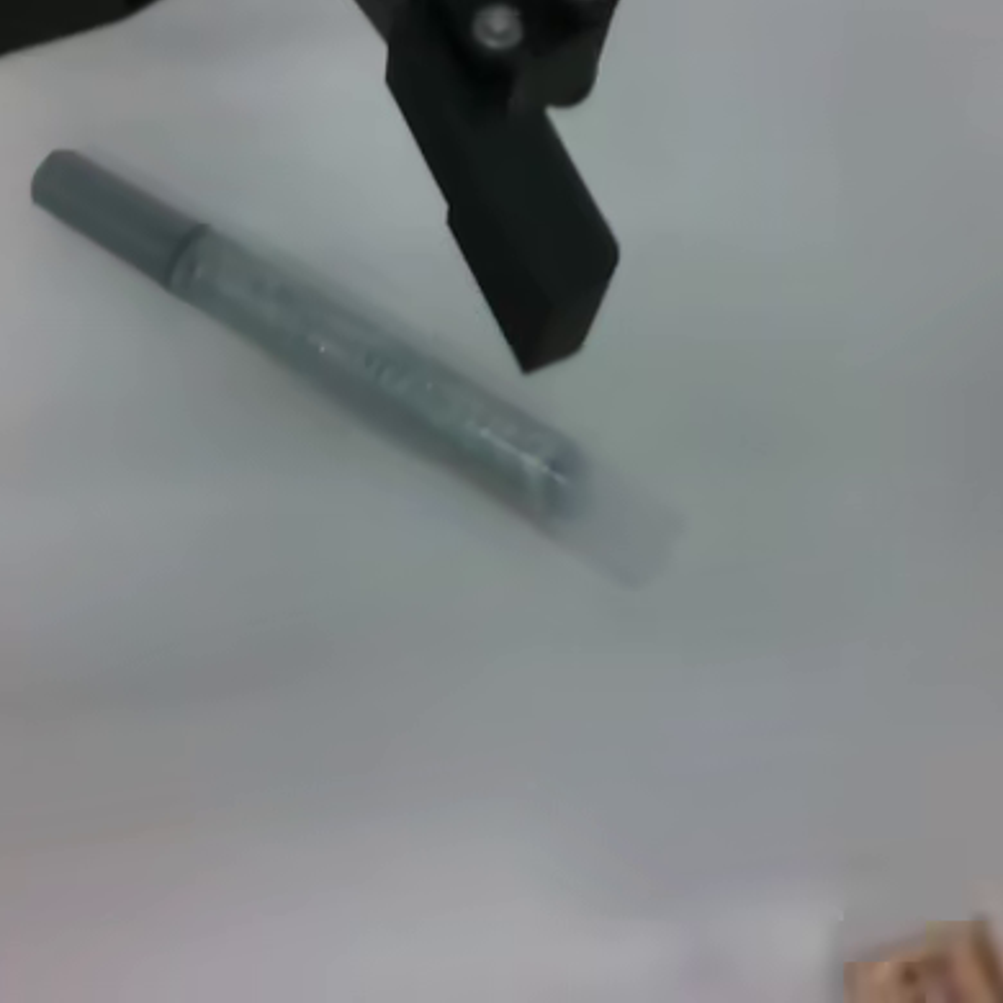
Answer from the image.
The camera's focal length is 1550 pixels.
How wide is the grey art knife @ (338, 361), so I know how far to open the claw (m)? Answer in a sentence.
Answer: The estimated width of the grey art knife @ (338, 361) is 0.017 m.
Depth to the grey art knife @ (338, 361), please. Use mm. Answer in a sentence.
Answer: The depth of the grey art knife @ (338, 361) is 263 mm.
